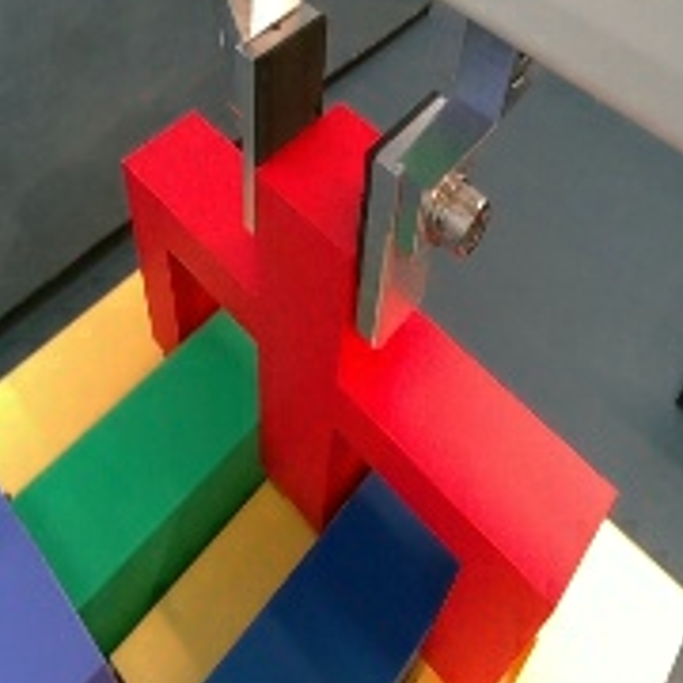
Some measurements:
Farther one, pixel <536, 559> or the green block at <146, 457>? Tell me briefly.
The green block at <146, 457>, by depth.
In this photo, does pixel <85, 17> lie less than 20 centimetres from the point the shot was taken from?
No
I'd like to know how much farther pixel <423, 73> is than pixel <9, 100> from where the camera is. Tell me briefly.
Roughly 16.1 centimetres.
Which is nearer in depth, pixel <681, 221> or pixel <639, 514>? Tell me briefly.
Pixel <639, 514>, by the look of it.
